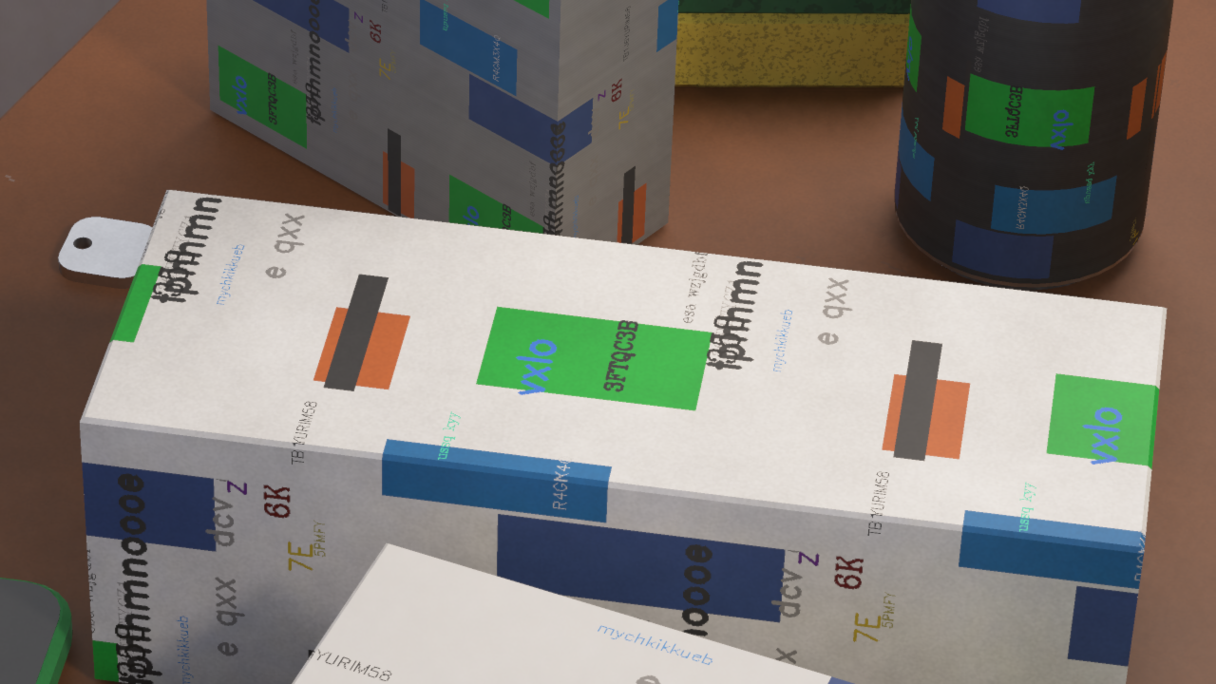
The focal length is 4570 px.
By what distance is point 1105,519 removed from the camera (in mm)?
801

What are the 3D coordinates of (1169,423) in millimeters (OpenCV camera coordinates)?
(113, 16, 921)

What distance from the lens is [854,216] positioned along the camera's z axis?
971 millimetres

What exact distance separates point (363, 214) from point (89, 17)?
913mm

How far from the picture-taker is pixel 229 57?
0.977 meters

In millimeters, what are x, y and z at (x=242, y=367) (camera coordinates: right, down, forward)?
(-66, 5, 826)

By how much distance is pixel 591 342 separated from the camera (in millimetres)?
834

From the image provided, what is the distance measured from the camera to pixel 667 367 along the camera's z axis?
2.721ft

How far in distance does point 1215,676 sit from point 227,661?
0.612 ft

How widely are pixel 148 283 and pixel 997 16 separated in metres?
0.182

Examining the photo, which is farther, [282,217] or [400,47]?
[400,47]

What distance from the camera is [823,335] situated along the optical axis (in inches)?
32.97

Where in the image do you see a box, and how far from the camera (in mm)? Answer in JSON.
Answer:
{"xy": [610, 447], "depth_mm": 812}

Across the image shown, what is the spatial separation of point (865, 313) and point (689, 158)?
149 mm

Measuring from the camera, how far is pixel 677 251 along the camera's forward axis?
2.806ft

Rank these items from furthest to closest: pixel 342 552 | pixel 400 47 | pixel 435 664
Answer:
1. pixel 400 47
2. pixel 342 552
3. pixel 435 664

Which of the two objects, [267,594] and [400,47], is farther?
[400,47]

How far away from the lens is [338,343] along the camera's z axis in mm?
832
